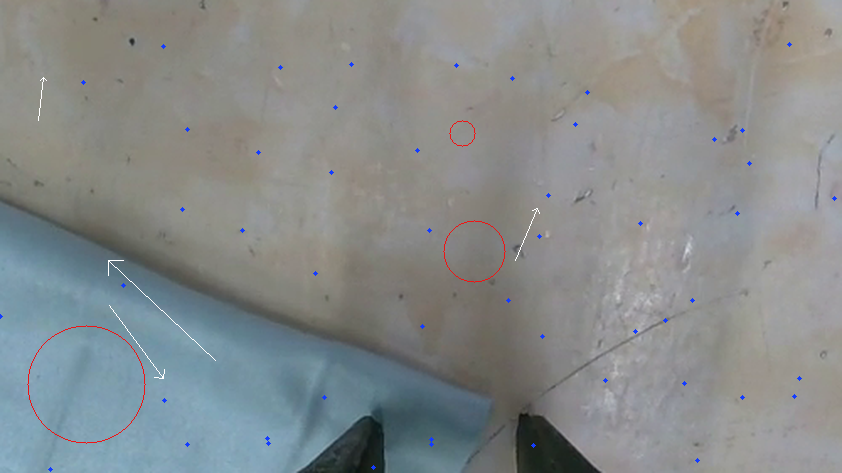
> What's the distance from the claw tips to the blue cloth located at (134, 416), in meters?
0.072
